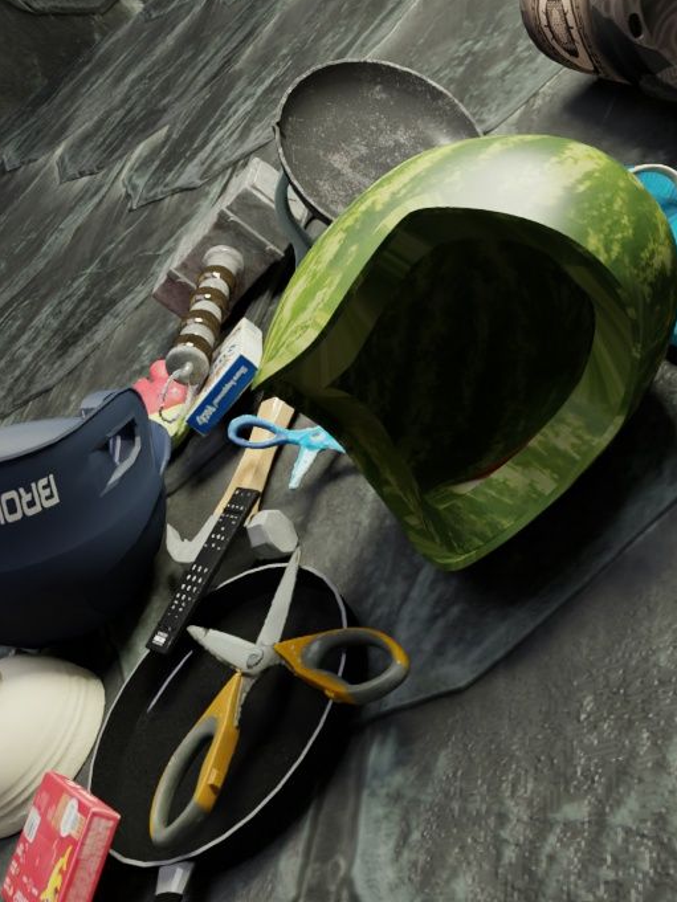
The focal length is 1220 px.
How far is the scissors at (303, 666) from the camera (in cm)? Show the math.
Opposite edges: (149, 836), (407, 656)
True size across the view ≈ 19.8 cm
Size in the image = √((407 − 149)² + (836 − 656)²) = 315 px
Distance from the camera = focal length × true size ÷ size in the image = 1220 × 19.8 ÷ 315 = 76.7 cm
